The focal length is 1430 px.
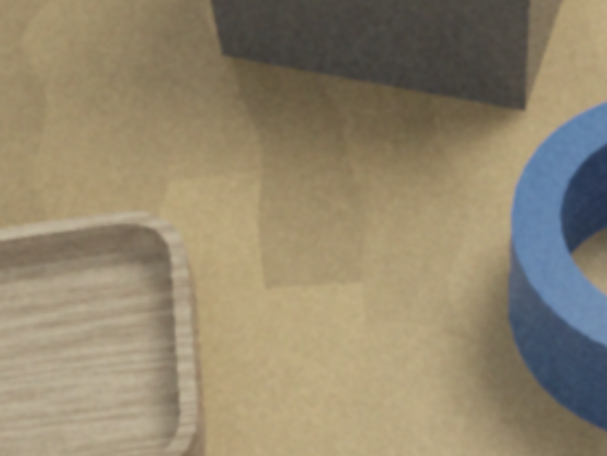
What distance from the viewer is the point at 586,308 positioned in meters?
0.426

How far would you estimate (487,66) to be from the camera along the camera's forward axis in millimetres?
523

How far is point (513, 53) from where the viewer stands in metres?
0.513

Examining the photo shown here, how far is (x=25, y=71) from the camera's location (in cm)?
57.7

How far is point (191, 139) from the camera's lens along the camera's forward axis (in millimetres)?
546

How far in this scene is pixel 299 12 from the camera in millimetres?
533

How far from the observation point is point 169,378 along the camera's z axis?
1.570 ft

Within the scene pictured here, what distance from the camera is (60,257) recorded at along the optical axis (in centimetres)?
51.2
